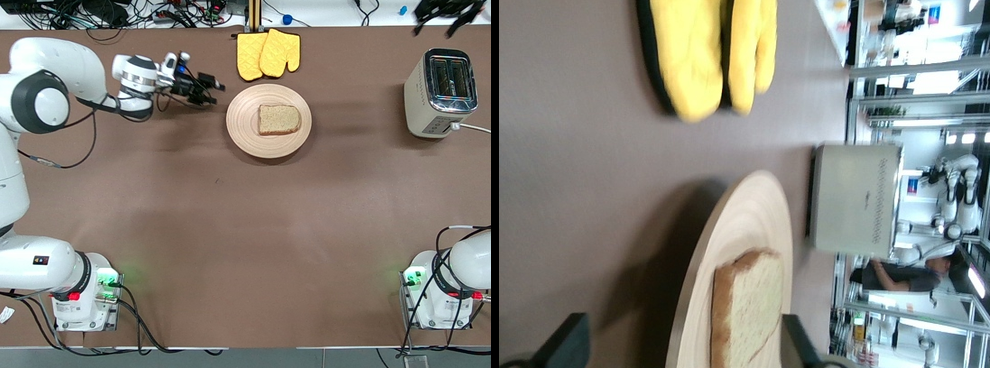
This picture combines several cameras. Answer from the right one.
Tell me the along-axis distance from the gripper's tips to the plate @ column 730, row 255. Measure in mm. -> 153mm along the approach axis.
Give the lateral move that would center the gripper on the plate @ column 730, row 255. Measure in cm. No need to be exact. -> Probably 3cm right.
